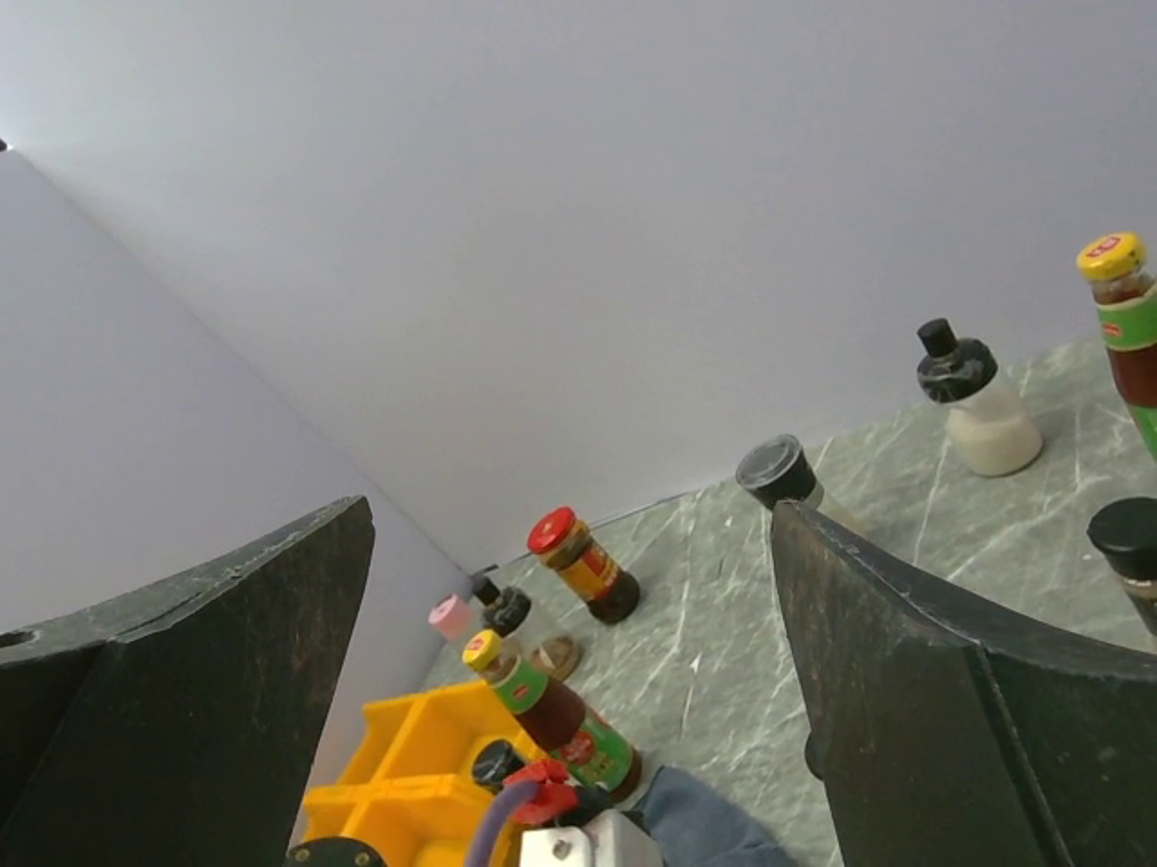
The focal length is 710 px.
Q: Tell which is farther away: the grey cloth or the red-capped jar.
A: the red-capped jar
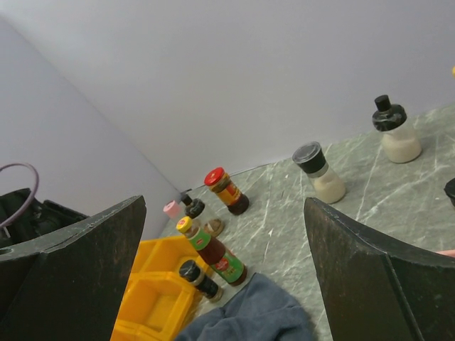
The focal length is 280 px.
Q: Tell which is farther away: the red-capped jar or the grey cloth.
A: the red-capped jar
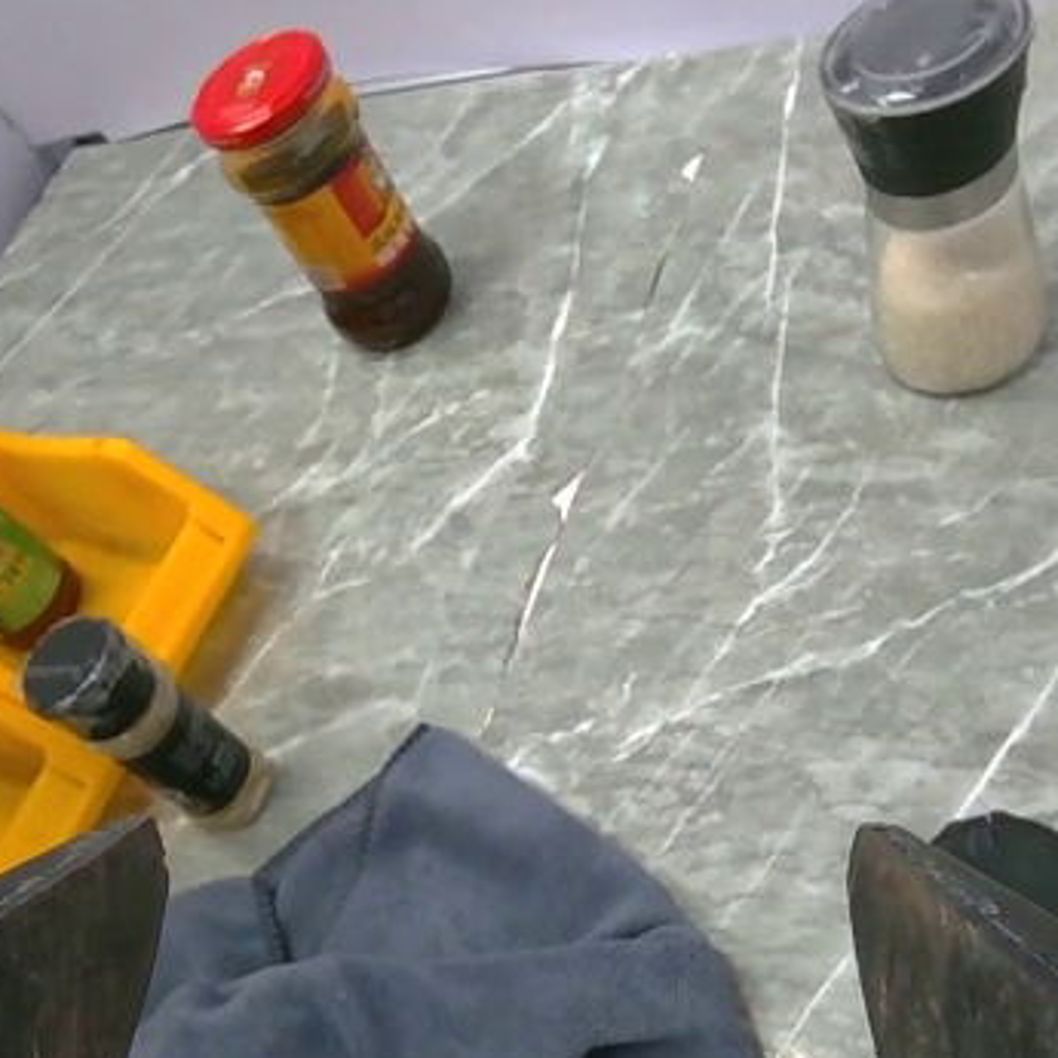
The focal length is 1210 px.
Q: Tell which is farther away: the small bottle @ column 277, row 111 or the grey cloth.
A: the small bottle
